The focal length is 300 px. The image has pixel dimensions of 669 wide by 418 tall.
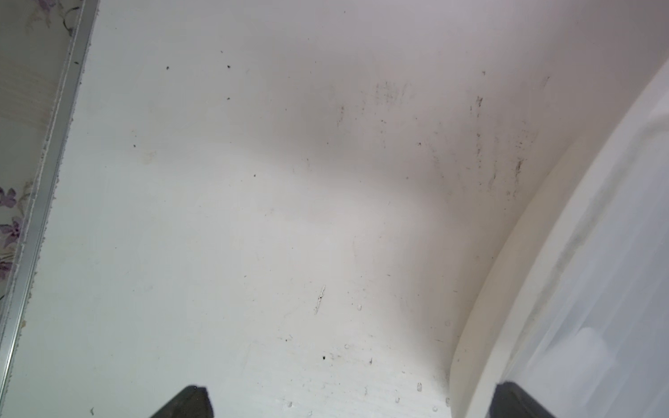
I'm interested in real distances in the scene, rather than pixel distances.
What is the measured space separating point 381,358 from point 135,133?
215mm

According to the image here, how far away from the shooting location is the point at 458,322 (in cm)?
19.3

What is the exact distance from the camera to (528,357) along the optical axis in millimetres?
188

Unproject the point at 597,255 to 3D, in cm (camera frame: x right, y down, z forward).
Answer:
(17.8, 2.9, 18.9)

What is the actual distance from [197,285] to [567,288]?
24.9cm

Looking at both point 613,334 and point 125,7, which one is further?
point 125,7

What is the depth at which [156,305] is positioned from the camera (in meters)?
0.205

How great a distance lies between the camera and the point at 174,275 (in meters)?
0.205

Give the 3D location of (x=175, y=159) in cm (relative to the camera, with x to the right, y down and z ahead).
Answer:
(-10.4, -3.0, 20.8)

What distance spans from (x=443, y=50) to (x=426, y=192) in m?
0.090

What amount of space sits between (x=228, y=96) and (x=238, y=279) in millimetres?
114

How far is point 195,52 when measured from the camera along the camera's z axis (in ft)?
0.692

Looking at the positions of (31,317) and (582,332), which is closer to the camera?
(582,332)

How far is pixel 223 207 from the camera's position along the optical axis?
205 millimetres

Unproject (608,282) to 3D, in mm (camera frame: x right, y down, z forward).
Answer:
(185, 46, 187)

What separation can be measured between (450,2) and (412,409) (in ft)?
0.844

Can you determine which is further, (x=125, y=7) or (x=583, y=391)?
(x=125, y=7)

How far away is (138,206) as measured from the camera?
0.208 meters

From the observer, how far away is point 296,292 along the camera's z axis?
0.655 feet

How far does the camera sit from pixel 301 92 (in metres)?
0.206

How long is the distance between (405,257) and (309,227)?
2.62 inches
